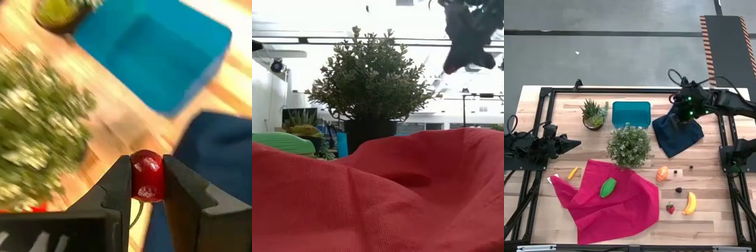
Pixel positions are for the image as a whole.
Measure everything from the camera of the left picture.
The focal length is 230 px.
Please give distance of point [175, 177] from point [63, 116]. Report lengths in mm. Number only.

155

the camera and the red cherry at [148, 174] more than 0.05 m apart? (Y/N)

Y

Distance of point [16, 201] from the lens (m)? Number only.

0.202

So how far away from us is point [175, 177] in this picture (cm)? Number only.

8.0

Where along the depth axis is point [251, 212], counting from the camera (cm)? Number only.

3.9

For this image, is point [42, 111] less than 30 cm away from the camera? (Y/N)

Y

